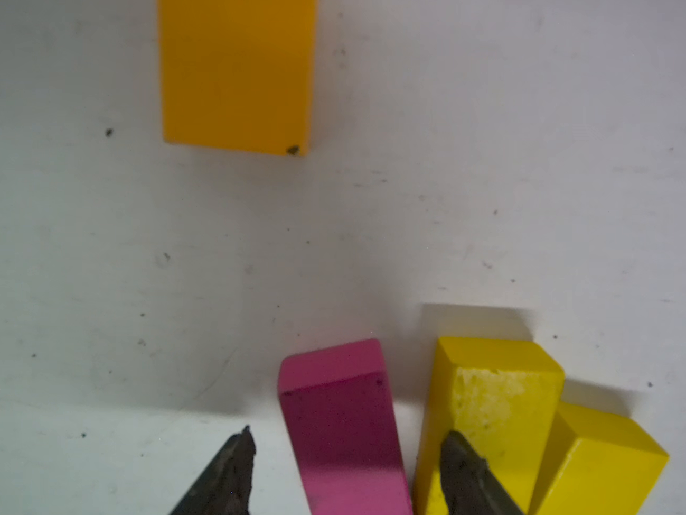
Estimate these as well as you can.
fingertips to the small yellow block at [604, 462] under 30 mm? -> no
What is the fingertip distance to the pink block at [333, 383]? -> 19 mm
